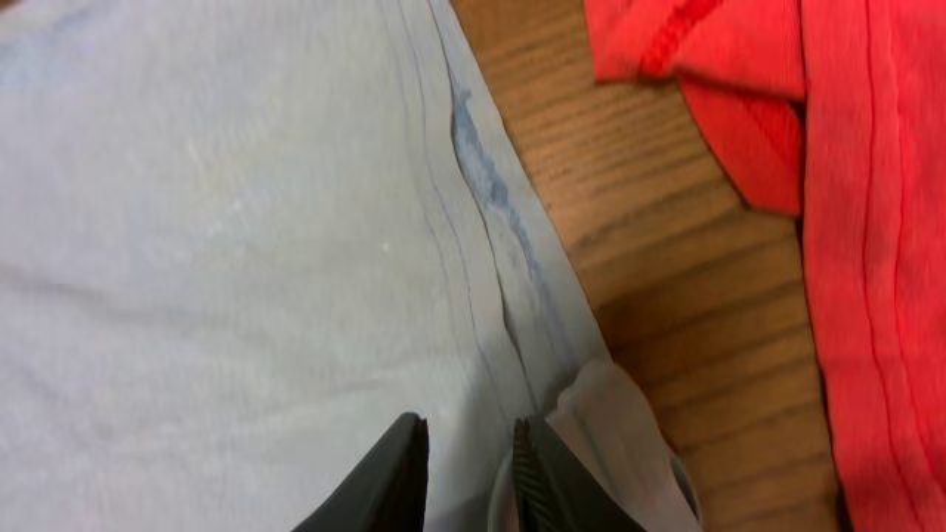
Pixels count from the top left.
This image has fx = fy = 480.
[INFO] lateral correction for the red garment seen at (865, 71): right
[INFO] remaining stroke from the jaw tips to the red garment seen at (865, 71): 44 mm
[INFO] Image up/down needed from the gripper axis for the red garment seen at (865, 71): up
